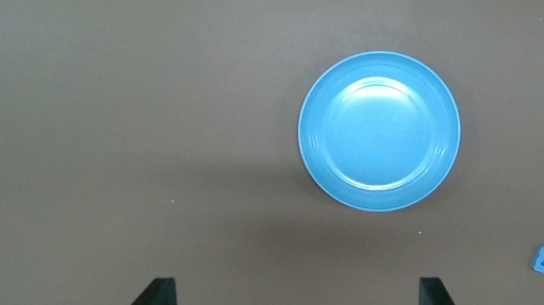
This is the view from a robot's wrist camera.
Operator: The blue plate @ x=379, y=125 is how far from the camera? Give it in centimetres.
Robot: The blue plate sits about 52.3 cm away.
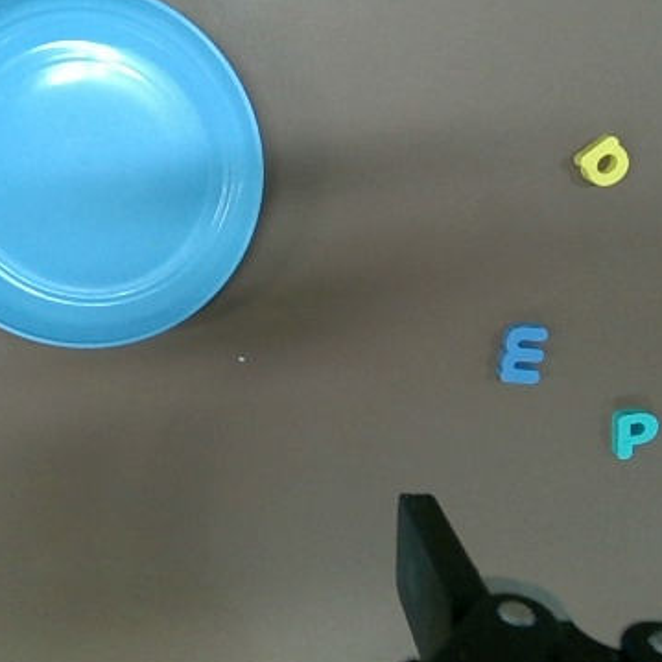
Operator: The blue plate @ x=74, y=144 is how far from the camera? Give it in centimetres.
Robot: The blue plate @ x=74, y=144 sits about 39.1 cm away.
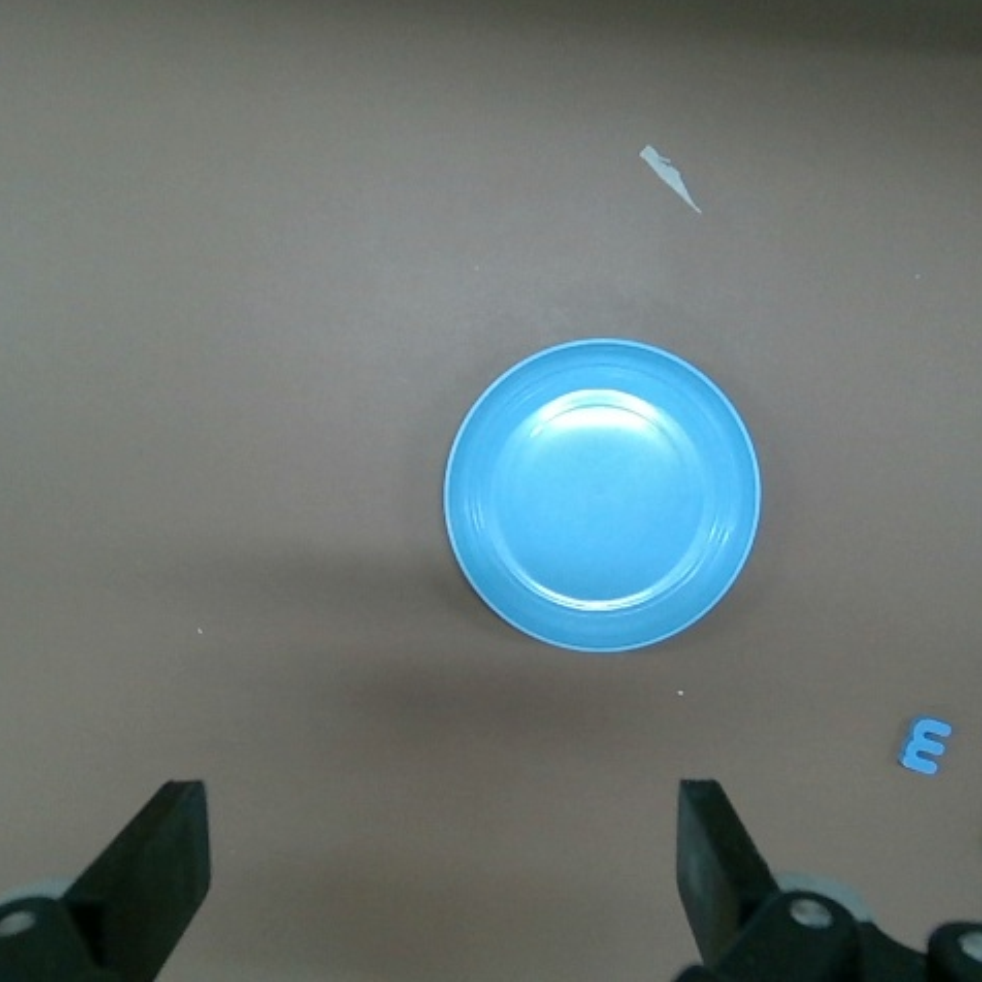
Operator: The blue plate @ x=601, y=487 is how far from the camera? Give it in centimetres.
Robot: The blue plate sits about 52.0 cm away.
